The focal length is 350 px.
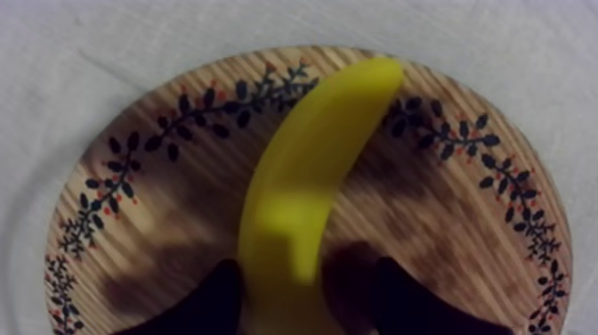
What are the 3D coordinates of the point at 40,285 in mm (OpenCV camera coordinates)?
(-185, 82, 185)

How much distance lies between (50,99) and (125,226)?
0.094 meters

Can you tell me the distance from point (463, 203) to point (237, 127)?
11.8 cm

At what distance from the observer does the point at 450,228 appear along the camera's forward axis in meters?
0.163

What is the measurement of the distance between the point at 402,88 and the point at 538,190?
0.321 ft

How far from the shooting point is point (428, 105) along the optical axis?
0.501 feet

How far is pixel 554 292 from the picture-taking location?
16.5cm

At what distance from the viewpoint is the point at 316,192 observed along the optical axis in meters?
0.133

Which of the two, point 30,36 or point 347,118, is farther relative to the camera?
point 30,36

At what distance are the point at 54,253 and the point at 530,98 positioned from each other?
291 mm

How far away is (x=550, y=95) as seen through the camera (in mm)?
156

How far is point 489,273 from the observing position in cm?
16.7

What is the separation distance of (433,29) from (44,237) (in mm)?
266

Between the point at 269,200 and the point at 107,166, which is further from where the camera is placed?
the point at 107,166

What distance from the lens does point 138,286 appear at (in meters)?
0.172

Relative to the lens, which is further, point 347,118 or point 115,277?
point 115,277

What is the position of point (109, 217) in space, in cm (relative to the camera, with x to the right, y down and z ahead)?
(-10.2, 2.5, 16.3)

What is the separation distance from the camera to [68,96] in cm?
16.6

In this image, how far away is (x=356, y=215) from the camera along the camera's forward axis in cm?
16.1

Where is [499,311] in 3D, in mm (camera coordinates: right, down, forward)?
(122, 85, 170)

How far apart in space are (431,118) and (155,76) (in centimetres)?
14.0
